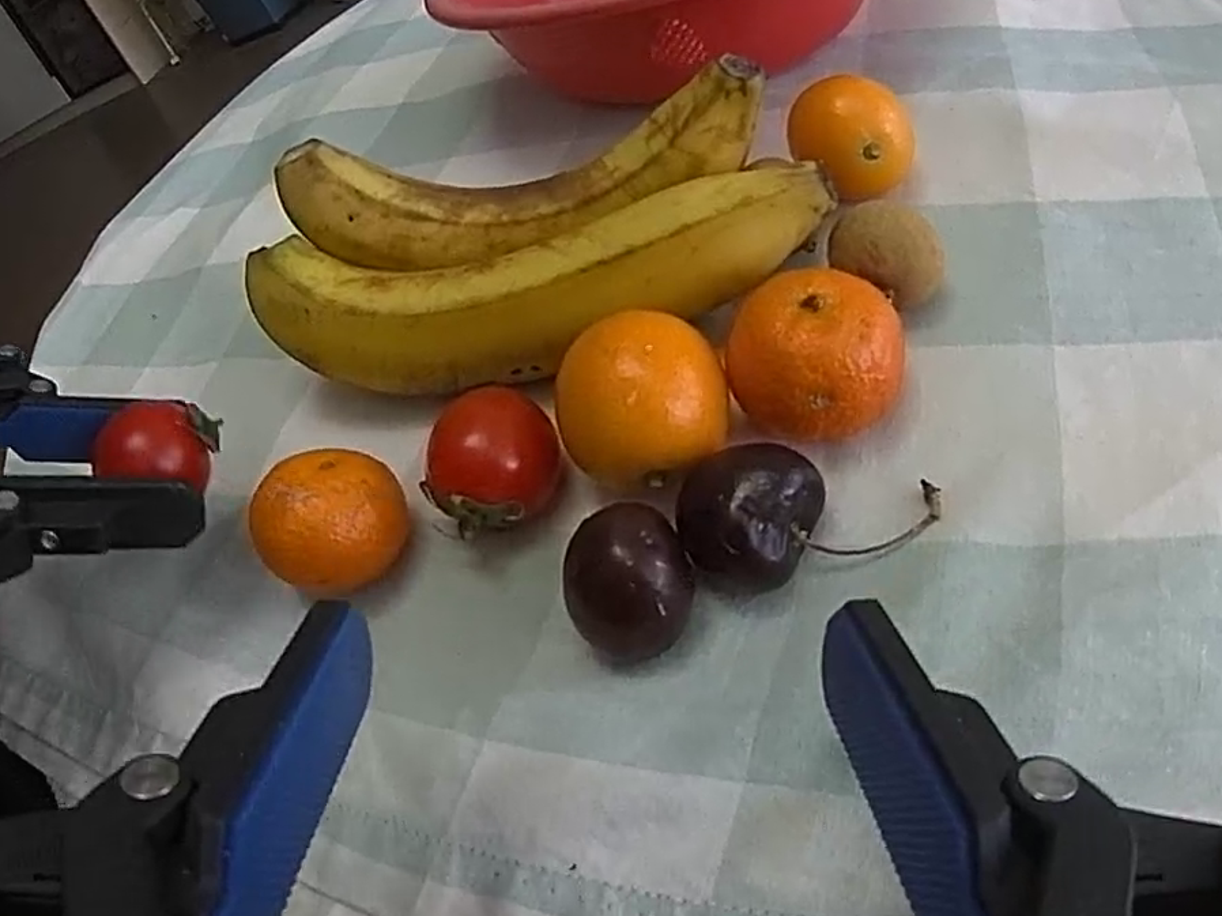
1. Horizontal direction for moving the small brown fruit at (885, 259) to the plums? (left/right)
left
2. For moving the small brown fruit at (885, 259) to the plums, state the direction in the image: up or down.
down
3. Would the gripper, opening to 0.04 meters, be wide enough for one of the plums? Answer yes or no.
yes
